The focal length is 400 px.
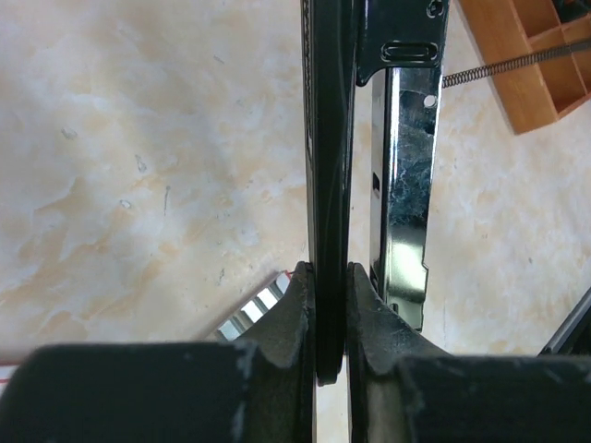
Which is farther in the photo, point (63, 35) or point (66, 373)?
point (63, 35)

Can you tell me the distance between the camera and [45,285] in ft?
0.700

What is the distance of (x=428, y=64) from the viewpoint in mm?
96

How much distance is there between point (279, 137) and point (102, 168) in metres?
0.115

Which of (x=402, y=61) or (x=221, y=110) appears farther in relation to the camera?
(x=221, y=110)

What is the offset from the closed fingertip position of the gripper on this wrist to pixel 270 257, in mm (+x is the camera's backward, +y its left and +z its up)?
(-123, 31, -5)

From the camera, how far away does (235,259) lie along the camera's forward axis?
0.854 ft

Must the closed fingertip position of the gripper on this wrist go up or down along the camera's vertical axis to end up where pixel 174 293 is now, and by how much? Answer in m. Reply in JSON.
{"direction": "down", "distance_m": 0.023}

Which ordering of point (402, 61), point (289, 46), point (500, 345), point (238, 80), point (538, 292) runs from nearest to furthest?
point (402, 61) → point (238, 80) → point (289, 46) → point (500, 345) → point (538, 292)

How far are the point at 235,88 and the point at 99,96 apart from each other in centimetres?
8.4

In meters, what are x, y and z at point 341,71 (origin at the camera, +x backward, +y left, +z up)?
(-0.091, -0.011, 0.034)

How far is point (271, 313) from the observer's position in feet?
0.321

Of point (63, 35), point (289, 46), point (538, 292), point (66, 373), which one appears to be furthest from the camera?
point (538, 292)

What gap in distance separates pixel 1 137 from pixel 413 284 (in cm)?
21.5

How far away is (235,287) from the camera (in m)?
0.257

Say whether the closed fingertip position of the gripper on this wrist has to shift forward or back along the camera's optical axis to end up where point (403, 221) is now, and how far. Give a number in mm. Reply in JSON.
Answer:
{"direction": "back", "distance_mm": 28}

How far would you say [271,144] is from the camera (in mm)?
284

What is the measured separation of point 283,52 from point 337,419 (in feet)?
0.883

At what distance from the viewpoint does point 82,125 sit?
23.2 centimetres

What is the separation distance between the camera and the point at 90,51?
0.786ft

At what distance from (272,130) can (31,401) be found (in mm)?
266

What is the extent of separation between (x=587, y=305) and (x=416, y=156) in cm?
47.1

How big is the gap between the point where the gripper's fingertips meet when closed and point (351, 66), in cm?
8.0

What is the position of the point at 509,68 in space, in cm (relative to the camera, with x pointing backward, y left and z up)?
(-40.3, -22.8, 16.3)

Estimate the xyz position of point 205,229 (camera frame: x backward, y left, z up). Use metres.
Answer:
(-0.255, 0.055, -0.005)

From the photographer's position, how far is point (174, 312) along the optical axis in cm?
23.9
